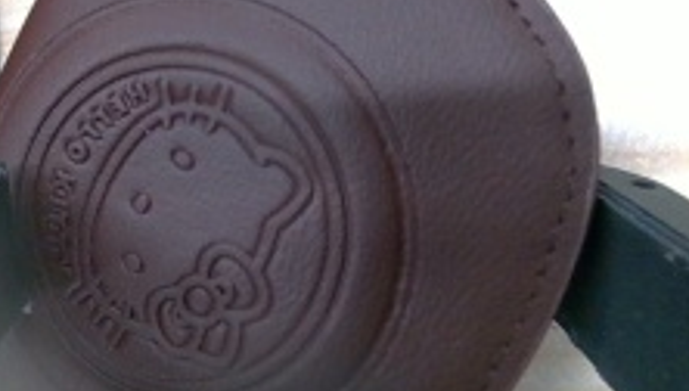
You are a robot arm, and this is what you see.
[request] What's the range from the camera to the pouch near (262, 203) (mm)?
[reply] 88
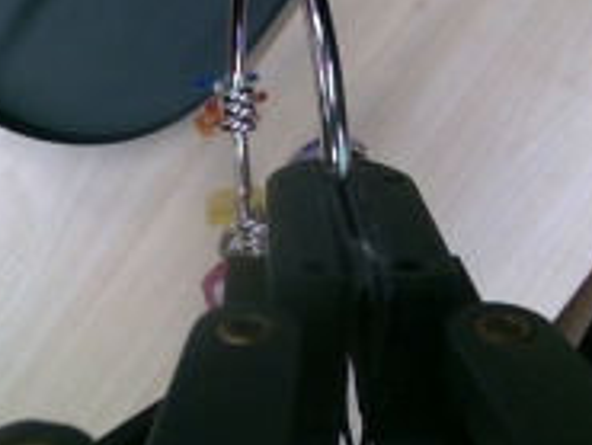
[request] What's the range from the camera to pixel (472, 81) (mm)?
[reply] 324
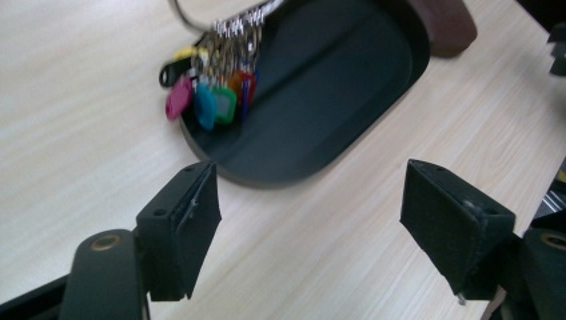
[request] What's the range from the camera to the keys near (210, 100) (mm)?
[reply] 209
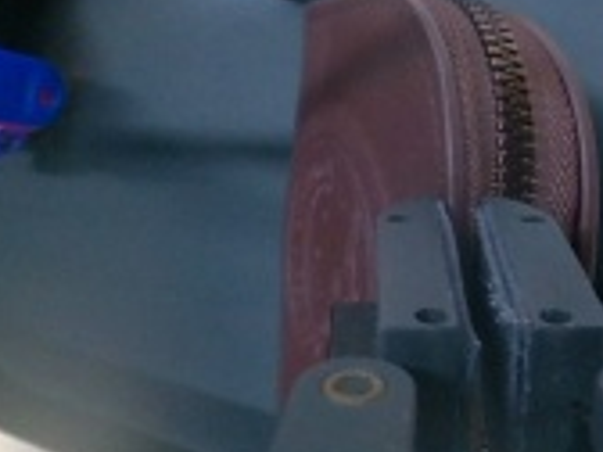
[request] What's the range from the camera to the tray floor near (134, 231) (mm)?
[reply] 251
